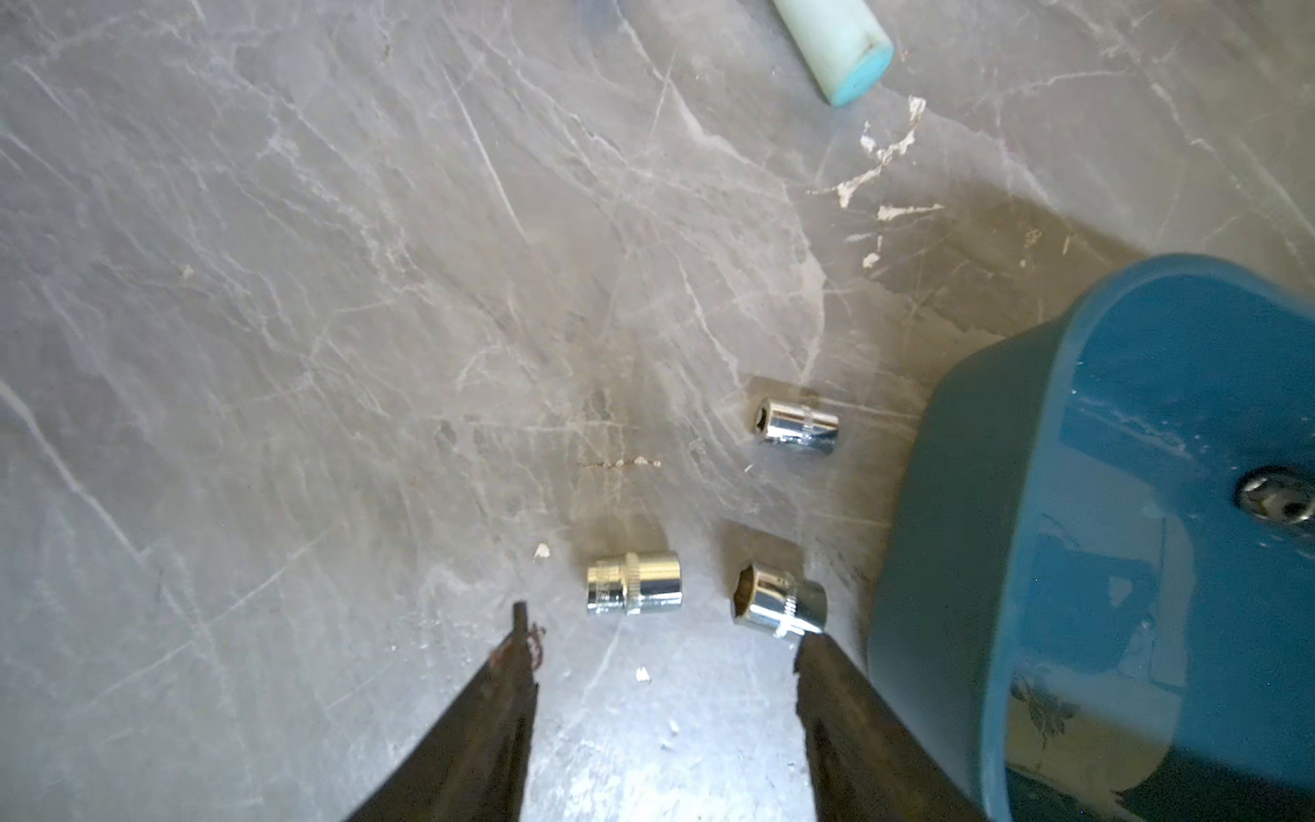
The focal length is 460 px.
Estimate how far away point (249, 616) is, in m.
0.136
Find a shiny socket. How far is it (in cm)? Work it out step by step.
Pixel: (632, 580)
Endpoints: (588, 584), (682, 582)
Apparent size = sqrt((682 - 588)^2 + (584 - 582)^2) = 94 px
Real size ≈ 3.0 cm
Depth = focal length * real size / apparent size = 460 * 3.0 / 94 = 14.7 cm
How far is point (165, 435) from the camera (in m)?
0.139
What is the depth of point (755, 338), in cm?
16.8
